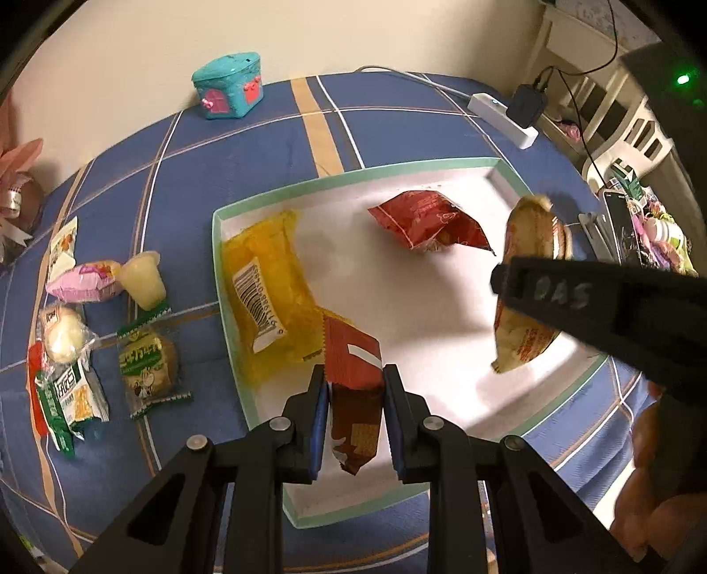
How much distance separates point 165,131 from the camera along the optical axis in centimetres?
27.4

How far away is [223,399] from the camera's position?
164 millimetres

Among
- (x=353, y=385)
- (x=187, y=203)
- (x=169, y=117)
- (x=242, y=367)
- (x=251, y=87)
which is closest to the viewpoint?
(x=353, y=385)

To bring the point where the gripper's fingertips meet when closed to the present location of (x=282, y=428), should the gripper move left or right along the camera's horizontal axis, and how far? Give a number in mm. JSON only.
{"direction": "left", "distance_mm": 21}

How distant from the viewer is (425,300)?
0.196 metres

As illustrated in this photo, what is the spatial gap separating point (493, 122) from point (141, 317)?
1.644ft

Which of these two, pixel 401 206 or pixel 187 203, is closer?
pixel 401 206

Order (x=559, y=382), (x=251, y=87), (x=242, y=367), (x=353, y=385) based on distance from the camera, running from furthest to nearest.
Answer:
1. (x=251, y=87)
2. (x=559, y=382)
3. (x=242, y=367)
4. (x=353, y=385)

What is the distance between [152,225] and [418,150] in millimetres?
293

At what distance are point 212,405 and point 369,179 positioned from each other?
0.709ft

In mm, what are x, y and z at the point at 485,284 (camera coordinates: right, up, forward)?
(109, 15, 203)

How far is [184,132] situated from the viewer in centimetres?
27.0

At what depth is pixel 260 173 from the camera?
9.28 inches

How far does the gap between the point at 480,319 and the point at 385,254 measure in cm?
8.9

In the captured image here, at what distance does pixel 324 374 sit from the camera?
0.107 m

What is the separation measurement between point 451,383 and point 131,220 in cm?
34.7

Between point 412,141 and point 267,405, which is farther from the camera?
point 412,141

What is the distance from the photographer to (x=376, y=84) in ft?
1.057

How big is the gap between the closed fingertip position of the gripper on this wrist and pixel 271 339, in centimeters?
4.5

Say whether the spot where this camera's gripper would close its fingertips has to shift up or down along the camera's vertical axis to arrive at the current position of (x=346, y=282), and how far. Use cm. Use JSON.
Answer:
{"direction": "up", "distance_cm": 5.0}

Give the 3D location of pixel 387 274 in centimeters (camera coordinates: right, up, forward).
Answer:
(2.6, 2.2, 20.1)

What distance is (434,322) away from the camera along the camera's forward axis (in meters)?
0.190

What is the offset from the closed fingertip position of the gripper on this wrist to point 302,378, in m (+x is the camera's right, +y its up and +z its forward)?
(-0.032, -0.015, 0.041)

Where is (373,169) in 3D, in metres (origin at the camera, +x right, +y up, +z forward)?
(0.017, 0.112, 0.207)

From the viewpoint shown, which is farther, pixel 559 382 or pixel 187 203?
pixel 187 203

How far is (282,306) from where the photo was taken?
141mm

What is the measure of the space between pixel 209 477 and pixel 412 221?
0.177m
